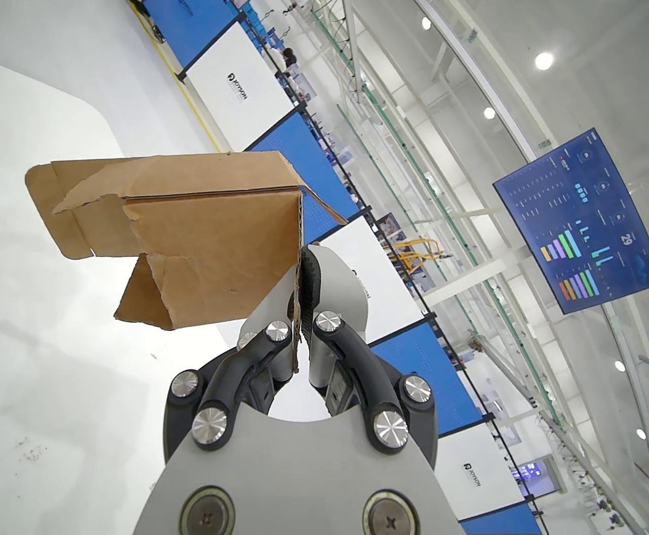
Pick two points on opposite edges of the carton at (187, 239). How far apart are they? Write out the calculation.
True size ~ 9.4 cm
Edges: (183, 155), (192, 325)
Apparent size = sqrt((192 - 183)**2 + (325 - 155)**2) = 170 px
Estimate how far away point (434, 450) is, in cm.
5.7
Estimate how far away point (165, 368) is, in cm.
35.3
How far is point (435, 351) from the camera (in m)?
2.876
